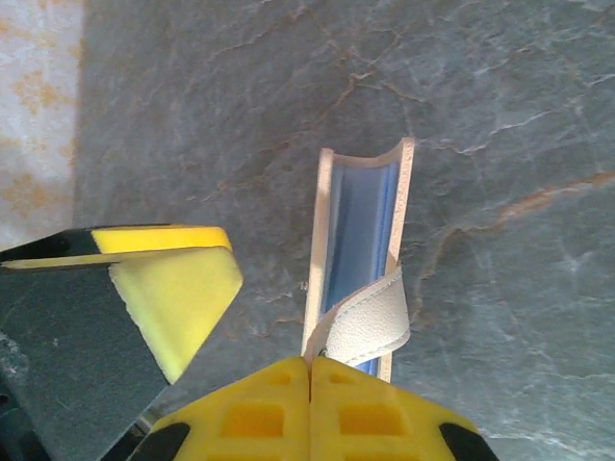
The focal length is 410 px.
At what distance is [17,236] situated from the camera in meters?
0.55

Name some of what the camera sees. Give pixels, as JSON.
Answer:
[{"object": "blue credit cards", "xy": [356, 224]}, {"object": "card holder", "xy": [318, 240]}]

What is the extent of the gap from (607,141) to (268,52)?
0.19 metres

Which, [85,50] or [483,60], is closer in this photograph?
[483,60]

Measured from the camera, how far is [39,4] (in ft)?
1.79

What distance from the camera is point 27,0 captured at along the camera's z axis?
536 mm

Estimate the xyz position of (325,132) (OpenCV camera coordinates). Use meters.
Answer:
(0.010, -0.053, 0.219)

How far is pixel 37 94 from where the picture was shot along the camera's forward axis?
0.56 meters

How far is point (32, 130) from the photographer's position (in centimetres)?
55.4

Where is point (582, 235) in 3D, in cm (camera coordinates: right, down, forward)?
(9.3, 0.2, 13.5)

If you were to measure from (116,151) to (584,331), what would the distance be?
0.43 m

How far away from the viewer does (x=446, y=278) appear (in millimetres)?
168

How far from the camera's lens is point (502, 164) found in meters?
0.15

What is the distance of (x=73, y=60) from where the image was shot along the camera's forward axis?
0.58m

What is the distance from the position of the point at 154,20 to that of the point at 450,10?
0.30 m

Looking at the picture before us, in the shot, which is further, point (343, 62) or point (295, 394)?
point (343, 62)

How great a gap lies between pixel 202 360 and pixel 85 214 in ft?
0.94

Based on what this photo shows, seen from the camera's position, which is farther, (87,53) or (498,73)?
(87,53)
